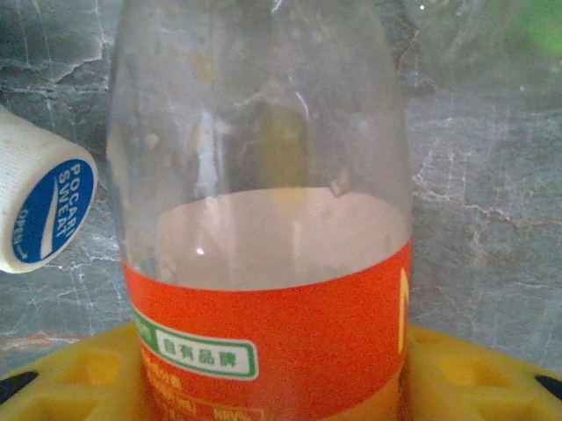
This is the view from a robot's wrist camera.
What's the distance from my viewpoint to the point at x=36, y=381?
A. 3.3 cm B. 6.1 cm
B
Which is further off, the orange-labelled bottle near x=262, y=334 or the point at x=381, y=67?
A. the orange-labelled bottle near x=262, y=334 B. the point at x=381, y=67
B
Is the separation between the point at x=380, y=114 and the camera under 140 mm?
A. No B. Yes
B
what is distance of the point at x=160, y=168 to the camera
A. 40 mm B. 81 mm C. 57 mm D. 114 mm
C
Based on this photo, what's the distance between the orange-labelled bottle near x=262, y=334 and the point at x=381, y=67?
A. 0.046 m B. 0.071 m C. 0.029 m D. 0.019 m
B
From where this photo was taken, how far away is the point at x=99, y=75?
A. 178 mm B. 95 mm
B
